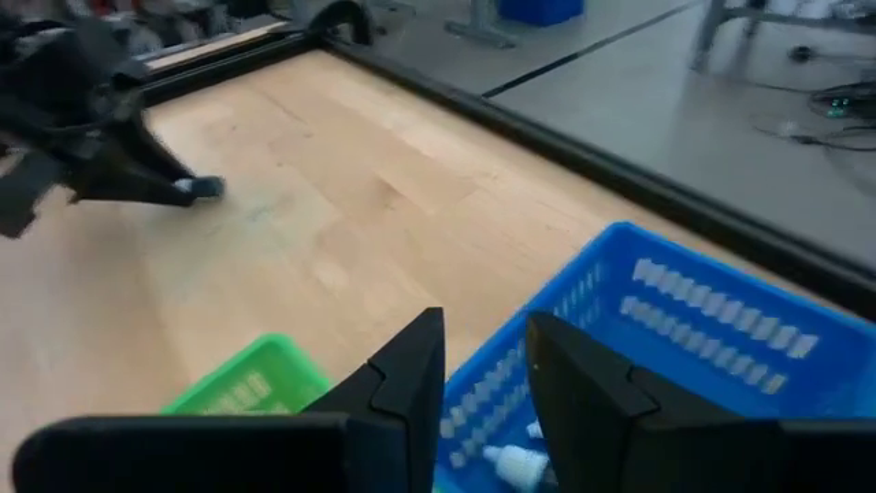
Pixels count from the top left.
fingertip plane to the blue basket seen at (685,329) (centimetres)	9.5
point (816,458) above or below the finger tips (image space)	below
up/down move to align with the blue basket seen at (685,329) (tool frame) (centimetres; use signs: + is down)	+5.8
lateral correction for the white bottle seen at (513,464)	right
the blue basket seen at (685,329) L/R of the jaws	right
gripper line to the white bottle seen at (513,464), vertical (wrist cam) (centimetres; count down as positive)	+9.3
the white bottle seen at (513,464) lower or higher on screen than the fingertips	lower
